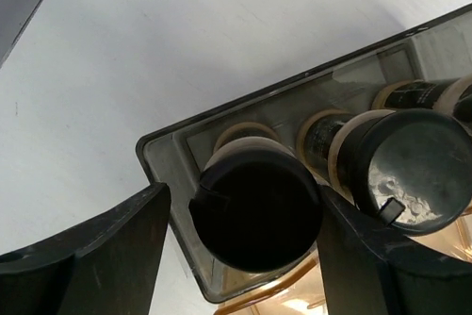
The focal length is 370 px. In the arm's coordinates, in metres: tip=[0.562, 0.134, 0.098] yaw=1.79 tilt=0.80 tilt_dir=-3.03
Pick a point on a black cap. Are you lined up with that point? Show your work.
Black cap: pixel (254, 207)
Going straight down, the gripper lands at: (239, 192)
Gap right in the image ≈ 0.002 m
Gap up in the image ≈ 0.003 m
Image right, in the arm's axes = (cos(yaw), sin(yaw)) = (cos(1.79), sin(1.79)) = (-0.217, 0.976)
Image up, in the arm's axes = (-sin(yaw), cos(yaw)) = (-0.976, -0.217)
Move = gap right × image right + gap up × image up = 0.002 × (-0.217, 0.976) + 0.003 × (-0.976, -0.217) = (-0.003, 0.001) m
New position = tip + move = (0.562, 0.134) + (-0.003, 0.001) = (0.559, 0.135) m
Distance to move = √((-0.003)² + 0.001²) = 0.003 m
Lined up (within 0.02 m)? 0.003 < 0.02, so yes
